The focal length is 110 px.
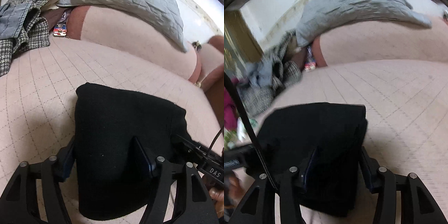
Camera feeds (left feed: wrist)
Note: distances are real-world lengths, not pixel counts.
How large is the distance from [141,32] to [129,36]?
0.204 ft

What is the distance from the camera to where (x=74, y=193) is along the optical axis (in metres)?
0.096

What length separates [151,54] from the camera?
422 millimetres

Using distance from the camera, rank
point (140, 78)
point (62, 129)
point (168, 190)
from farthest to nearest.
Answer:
1. point (140, 78)
2. point (62, 129)
3. point (168, 190)

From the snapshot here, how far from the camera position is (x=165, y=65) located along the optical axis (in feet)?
1.486

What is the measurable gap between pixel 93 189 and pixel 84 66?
0.250 meters

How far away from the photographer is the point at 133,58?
0.373 metres

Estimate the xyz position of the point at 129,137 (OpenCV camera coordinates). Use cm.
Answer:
(1.9, 2.8, 11.4)

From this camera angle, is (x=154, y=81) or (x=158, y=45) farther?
(x=158, y=45)

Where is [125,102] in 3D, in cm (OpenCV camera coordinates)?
(1.8, -1.2, 13.5)

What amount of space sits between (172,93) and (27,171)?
1.213ft

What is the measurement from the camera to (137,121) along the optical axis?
13.1 centimetres

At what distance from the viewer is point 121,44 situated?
0.398 m

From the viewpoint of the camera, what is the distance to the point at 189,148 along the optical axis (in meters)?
0.120

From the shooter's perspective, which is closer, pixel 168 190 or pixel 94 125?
pixel 168 190

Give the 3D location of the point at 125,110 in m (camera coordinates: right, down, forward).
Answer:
(0.016, -0.002, 0.129)

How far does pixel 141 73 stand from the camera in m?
0.306

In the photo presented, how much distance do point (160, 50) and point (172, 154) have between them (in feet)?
1.514

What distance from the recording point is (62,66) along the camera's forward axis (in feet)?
0.718

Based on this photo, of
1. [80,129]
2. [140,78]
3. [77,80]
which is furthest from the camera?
[140,78]

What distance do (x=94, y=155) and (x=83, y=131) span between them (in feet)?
0.085

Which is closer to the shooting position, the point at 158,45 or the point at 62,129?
the point at 62,129
